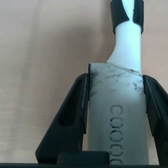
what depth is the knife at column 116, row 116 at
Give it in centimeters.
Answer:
Close to 11.0 cm.
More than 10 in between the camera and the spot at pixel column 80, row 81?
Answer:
No.
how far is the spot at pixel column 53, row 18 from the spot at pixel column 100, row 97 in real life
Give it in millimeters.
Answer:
~181 mm
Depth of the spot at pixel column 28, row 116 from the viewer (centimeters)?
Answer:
17.9 cm from the camera.
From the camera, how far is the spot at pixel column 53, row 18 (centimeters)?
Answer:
It's 24.7 cm away.
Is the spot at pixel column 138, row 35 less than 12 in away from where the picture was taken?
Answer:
Yes.
